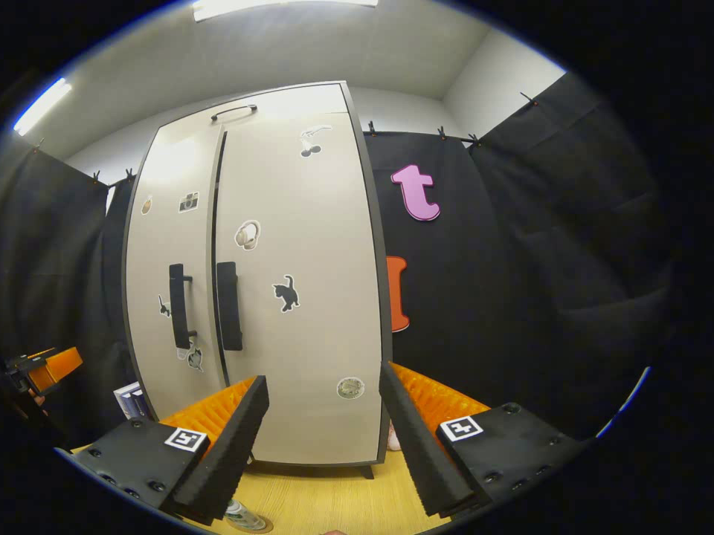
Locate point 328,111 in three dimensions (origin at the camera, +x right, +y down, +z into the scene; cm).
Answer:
(-4.4, -39.5, 42.1)

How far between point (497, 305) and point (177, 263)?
109.4 centimetres

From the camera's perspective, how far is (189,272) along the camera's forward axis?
1.125 feet

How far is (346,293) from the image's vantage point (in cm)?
36.4

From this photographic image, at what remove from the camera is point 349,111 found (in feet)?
1.385

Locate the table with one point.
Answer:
(328, 498)

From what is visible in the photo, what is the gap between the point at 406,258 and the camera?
3.049 feet

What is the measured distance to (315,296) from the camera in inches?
14.16

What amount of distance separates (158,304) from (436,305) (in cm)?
91.0

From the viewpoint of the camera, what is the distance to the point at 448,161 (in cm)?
101.7

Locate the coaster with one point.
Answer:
(257,524)

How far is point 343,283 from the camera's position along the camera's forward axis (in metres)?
0.365

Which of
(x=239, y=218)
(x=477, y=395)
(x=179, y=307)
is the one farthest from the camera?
(x=477, y=395)

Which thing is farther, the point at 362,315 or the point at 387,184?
the point at 387,184

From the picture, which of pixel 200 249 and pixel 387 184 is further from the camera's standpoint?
pixel 387 184

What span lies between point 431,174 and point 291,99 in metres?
0.753

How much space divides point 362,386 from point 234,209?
16.21 inches

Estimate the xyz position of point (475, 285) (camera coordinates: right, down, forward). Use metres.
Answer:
(0.502, 0.081, 0.910)

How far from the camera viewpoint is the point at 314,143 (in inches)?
15.72
